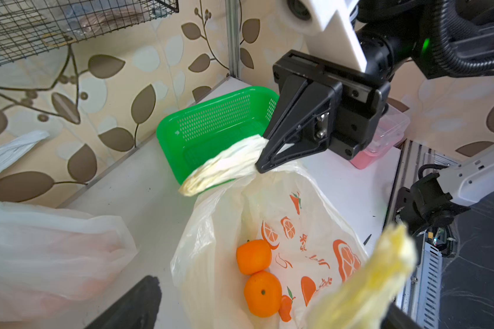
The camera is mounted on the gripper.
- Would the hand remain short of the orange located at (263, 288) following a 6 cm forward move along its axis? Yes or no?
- Yes
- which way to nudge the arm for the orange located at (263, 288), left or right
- Looks like right.
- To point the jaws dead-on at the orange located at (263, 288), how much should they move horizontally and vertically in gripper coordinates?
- The gripper should go 1.2 cm right and 20.1 cm down.
